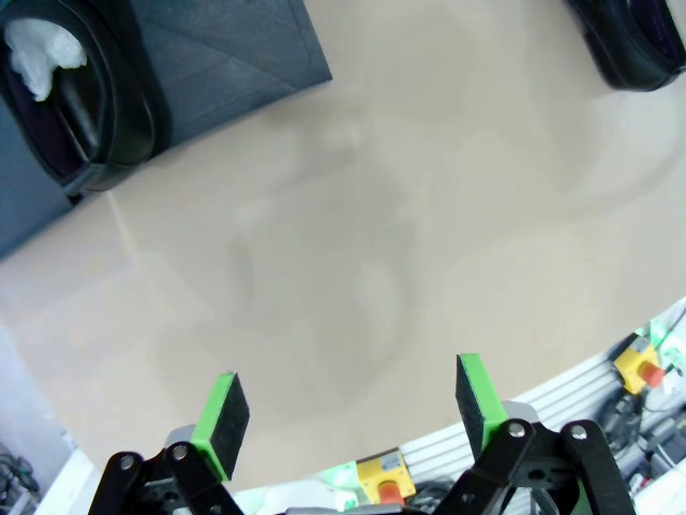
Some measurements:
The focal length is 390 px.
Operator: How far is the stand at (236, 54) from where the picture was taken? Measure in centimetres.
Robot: Close to 23 cm.
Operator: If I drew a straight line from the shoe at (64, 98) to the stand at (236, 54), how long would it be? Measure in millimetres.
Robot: I'd say 123 mm.
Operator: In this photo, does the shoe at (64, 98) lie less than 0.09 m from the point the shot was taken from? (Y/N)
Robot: N
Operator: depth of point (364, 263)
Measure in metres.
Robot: Maybe 0.35 m.
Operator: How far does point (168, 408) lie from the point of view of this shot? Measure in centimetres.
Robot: Around 38 cm.
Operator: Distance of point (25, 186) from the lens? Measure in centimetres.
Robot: Close to 24 cm.
